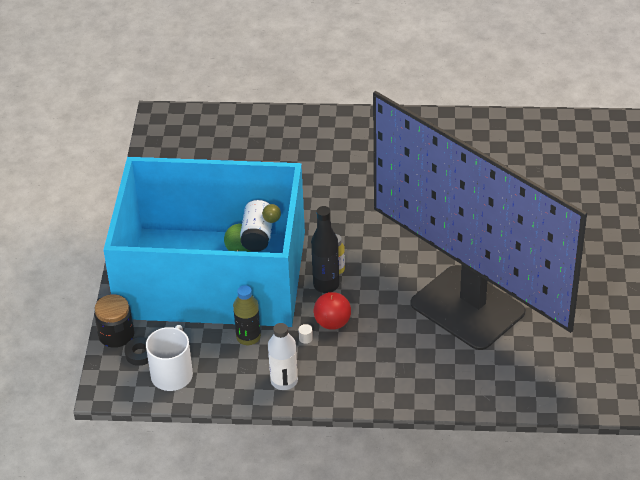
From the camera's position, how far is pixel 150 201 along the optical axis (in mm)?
3806

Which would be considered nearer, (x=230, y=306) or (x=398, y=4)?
(x=230, y=306)

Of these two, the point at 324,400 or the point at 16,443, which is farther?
the point at 16,443

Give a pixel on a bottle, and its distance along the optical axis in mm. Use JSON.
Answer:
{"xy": [325, 254], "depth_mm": 3623}

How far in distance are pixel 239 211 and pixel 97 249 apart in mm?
1058

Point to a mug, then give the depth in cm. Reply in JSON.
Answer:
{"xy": [169, 358], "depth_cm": 344.9}

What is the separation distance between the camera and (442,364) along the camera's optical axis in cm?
355.1

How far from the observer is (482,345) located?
11.722 feet

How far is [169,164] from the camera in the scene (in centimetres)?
371.8

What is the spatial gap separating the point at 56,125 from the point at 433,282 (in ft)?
6.105

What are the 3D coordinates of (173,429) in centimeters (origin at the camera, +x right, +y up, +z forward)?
(-38.3, -49.6, 427.3)

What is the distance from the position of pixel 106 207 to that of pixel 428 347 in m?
1.595

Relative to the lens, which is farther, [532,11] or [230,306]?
[532,11]

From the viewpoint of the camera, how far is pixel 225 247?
382.0cm

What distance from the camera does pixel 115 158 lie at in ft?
16.506

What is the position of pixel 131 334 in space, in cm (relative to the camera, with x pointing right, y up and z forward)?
(-41.7, -20.9, 361.1)

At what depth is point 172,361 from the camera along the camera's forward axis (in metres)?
3.455

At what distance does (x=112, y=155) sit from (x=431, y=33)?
1162 mm

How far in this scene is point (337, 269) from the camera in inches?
144.90
